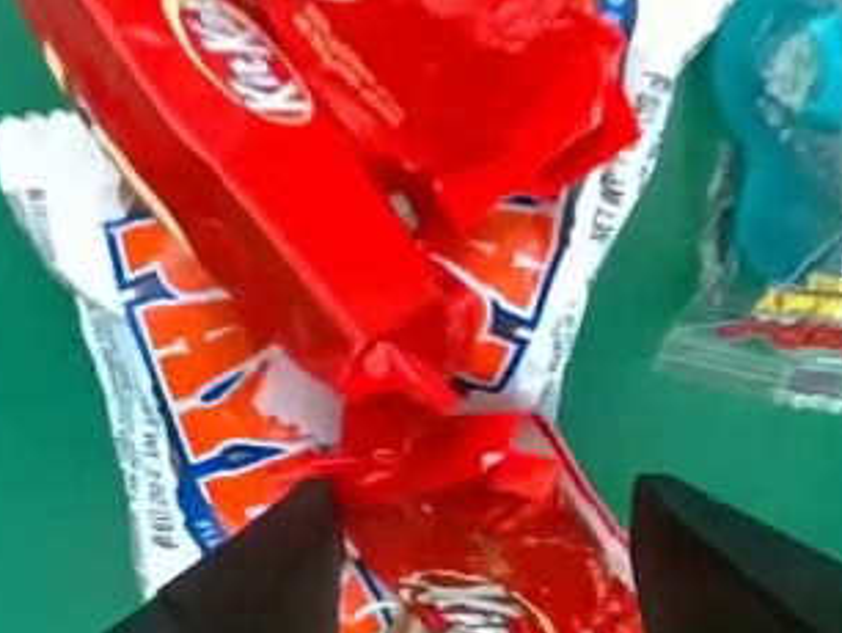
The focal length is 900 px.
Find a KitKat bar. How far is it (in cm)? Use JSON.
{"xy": [238, 158], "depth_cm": 9.0}
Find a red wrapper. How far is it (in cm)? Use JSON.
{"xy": [458, 56], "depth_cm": 9.5}
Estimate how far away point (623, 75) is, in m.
0.100
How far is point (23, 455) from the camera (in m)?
0.133
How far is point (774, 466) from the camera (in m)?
0.145
